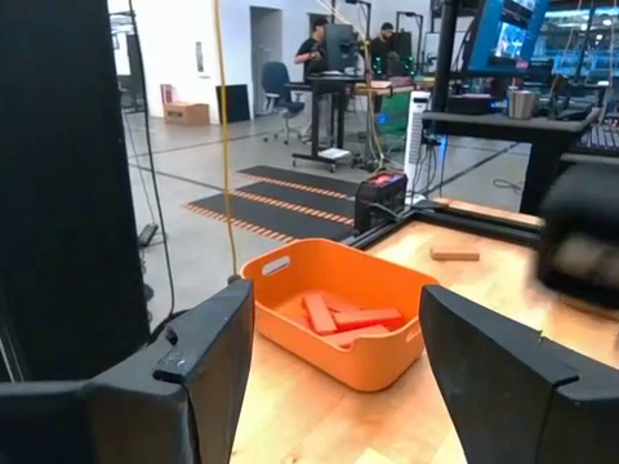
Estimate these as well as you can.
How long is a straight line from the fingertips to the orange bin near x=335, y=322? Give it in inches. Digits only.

14.5

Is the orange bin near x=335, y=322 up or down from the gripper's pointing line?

down

